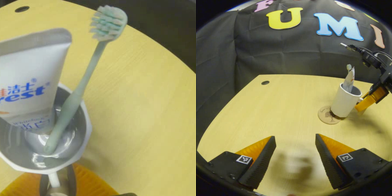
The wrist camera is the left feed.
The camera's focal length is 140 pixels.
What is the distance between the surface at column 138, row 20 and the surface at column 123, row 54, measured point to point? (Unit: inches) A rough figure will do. 8in
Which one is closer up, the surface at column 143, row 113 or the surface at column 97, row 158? the surface at column 97, row 158
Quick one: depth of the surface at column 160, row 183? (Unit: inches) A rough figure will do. 8in
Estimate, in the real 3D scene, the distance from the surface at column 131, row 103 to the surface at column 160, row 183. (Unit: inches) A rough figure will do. 8in
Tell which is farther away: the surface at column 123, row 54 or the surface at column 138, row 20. the surface at column 138, row 20
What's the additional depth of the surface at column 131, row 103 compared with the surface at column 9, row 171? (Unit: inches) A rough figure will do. 4in
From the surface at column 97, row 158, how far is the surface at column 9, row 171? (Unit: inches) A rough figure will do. 6in
